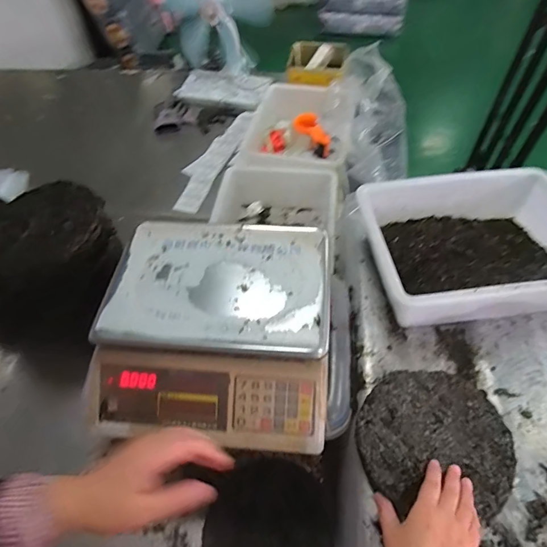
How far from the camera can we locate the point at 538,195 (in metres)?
0.771

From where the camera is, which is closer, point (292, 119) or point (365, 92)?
point (292, 119)

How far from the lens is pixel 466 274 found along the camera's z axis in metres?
0.708

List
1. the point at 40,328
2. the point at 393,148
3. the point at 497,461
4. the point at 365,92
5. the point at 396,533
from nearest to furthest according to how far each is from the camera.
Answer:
the point at 396,533 < the point at 497,461 < the point at 40,328 < the point at 393,148 < the point at 365,92

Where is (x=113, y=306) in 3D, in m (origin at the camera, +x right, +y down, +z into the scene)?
(-0.228, 0.047, 0.587)

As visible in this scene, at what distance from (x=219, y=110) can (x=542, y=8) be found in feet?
3.621

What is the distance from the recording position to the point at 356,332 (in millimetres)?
687

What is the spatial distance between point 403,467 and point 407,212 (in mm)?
456

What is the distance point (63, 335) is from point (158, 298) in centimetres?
50.1

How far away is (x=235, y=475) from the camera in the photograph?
0.694 m

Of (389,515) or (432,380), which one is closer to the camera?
(389,515)

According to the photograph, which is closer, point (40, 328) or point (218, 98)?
point (40, 328)

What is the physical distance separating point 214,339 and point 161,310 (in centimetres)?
9.4

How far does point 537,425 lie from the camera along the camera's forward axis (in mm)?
579

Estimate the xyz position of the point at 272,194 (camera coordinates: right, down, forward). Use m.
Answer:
(-0.004, -0.204, 1.063)

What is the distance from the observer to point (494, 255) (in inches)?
29.40

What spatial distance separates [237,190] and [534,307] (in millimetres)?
692

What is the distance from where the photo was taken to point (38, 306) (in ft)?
2.851

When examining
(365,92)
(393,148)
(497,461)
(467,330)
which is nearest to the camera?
(497,461)

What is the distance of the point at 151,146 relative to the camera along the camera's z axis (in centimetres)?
143.1

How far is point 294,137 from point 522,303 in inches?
31.92

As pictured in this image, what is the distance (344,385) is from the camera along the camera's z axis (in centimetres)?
64.7

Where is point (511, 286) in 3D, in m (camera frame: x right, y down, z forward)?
(0.346, 0.019, 0.601)
